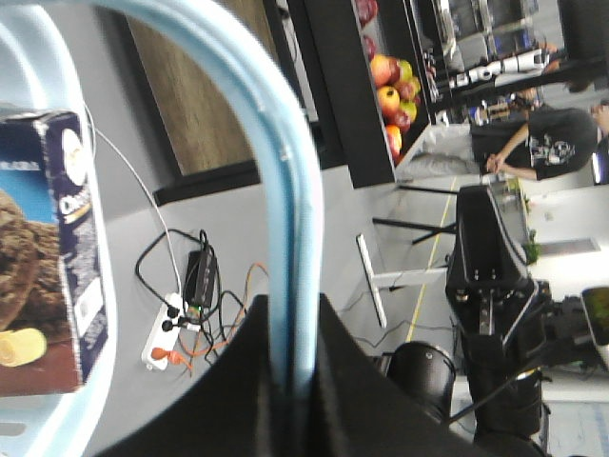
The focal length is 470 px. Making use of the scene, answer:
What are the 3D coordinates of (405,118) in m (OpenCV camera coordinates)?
(0.320, -0.253, 1.333)

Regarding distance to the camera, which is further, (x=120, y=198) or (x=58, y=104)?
(x=120, y=198)

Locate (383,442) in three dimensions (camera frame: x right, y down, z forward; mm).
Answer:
(12, 30, 61)

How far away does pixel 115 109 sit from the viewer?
1.360 m

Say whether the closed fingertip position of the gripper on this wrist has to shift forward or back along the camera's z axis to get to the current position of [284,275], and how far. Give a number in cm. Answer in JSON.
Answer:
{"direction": "back", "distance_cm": 3.3}

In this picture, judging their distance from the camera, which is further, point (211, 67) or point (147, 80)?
point (147, 80)

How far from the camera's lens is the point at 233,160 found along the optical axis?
1.342m

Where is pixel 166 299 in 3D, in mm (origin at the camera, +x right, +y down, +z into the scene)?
(-390, 285, 1460)

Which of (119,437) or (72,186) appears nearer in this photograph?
(72,186)

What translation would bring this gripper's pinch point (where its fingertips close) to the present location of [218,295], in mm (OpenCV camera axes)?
(-273, 292, 1601)

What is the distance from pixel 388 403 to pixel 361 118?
1013mm

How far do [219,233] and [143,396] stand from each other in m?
0.636

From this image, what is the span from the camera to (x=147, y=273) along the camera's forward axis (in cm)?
141.3

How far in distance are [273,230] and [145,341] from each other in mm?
1417

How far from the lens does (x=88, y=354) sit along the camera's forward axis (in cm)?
22.2

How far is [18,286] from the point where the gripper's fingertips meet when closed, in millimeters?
137

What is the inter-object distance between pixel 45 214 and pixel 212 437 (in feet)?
0.531

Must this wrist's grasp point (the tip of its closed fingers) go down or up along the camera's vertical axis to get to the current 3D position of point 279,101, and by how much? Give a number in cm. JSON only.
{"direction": "up", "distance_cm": 4.8}

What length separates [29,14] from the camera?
23.0cm

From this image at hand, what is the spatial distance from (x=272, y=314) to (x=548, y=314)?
1.103 ft

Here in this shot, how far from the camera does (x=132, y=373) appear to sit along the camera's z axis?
1332 millimetres

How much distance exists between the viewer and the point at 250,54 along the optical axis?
0.077m

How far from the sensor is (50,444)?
23.3 cm

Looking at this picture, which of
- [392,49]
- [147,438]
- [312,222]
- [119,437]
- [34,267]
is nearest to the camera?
[147,438]

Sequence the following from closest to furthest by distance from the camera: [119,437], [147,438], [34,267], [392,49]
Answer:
[147,438], [34,267], [119,437], [392,49]

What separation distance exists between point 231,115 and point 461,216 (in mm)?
1033

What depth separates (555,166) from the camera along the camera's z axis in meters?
2.873
